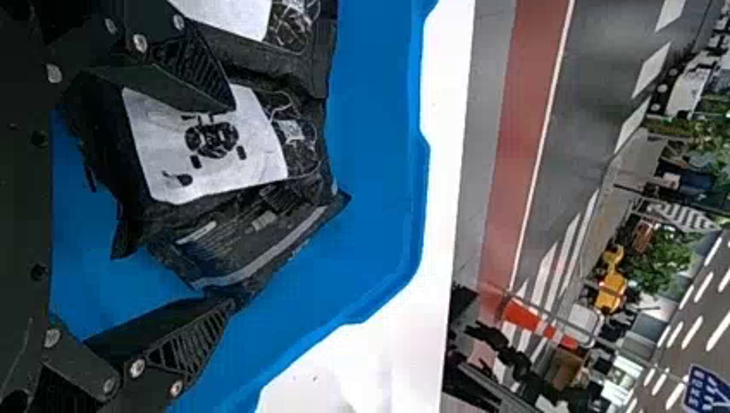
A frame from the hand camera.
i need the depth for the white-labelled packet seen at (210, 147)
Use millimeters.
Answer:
169 mm.
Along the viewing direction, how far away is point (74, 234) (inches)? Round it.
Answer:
7 in.
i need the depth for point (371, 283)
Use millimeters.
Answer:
293 mm.
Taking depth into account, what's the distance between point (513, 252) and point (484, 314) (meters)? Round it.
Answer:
0.67 m.
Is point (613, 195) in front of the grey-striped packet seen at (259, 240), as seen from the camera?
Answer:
Nope.
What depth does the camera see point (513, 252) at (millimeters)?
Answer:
3627 mm.
